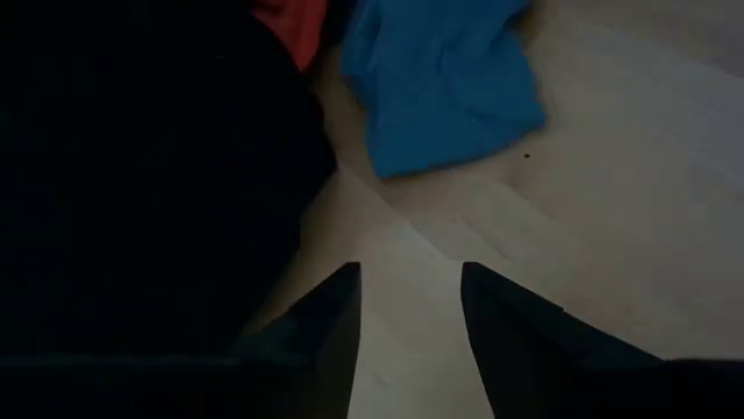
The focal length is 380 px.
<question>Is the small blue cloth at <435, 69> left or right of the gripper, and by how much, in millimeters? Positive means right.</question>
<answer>16</answer>
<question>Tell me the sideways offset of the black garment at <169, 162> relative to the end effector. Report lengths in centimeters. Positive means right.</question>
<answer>-10.2</answer>
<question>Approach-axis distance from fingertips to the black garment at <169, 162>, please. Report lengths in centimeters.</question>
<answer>6.6</answer>
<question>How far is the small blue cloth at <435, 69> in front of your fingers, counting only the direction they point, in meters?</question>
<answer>0.090</answer>
